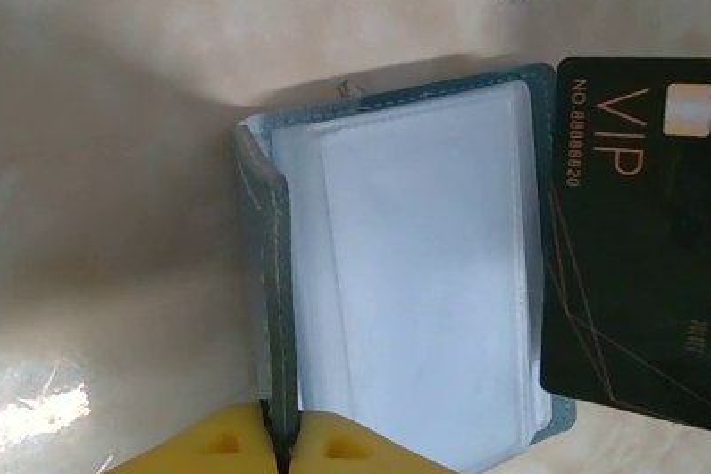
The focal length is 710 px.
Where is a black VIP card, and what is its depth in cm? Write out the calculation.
Location: (667, 143)
Opposite edges: (655, 415), (709, 60)
Apparent size = √((709 - 655)² + (415 - 60)²) = 359 px
Actual size ≈ 8.2 cm
Distance from the camera = focal length · actual size / apparent size = 710 · 8.2 / 359 = 16.2 cm
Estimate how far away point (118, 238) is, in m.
0.140
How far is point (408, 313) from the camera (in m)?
0.157
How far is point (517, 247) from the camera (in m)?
0.168
